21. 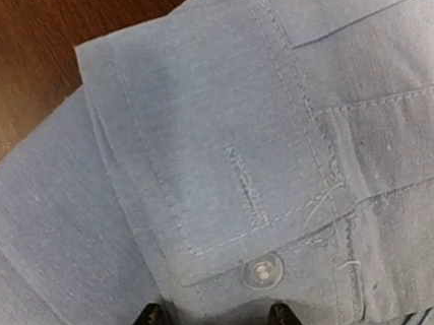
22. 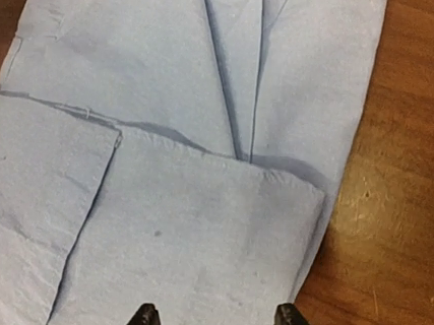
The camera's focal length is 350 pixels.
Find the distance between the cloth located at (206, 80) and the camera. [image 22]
approx. 17.5 cm
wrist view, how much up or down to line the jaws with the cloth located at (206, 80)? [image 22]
4.4 cm up
